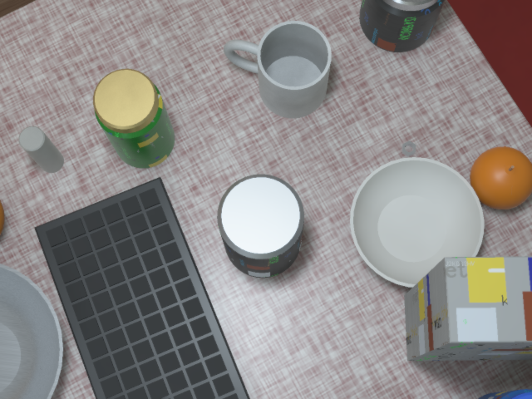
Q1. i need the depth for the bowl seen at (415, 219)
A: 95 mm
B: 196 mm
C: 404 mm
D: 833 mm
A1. D

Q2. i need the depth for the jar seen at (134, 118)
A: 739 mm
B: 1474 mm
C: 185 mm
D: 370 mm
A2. A

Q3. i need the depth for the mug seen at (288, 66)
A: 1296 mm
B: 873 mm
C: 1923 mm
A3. B

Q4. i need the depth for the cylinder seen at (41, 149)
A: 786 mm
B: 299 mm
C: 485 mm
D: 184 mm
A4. A

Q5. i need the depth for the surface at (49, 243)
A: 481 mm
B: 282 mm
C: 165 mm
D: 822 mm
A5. D

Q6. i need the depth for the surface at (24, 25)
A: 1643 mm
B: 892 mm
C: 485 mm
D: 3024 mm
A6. B

